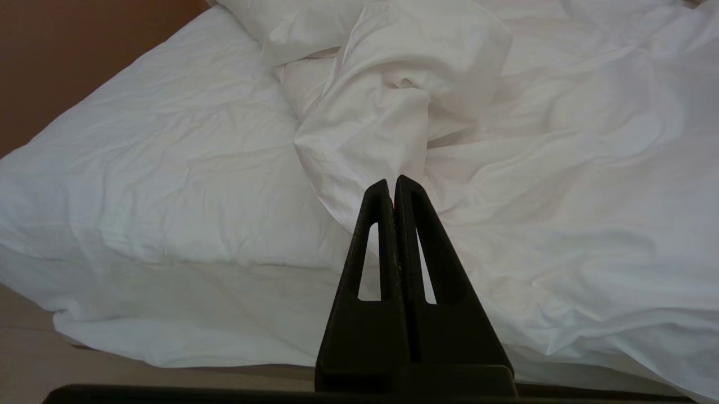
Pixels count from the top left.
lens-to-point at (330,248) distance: 39 centimeters
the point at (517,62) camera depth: 63 centimeters
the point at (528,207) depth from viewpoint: 39 centimeters
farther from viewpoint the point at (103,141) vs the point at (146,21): the point at (146,21)
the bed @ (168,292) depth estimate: 47 centimeters
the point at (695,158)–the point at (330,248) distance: 43 centimeters
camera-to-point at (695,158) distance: 41 centimeters
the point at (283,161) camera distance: 50 centimeters
